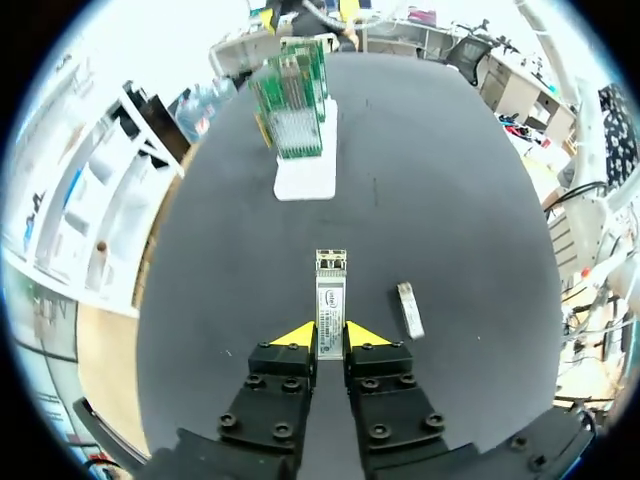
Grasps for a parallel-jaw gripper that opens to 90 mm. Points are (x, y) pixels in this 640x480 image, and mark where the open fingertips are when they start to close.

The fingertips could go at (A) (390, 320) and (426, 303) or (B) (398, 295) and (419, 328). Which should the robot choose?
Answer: A

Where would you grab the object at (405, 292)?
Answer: [[392, 316], [424, 306]]

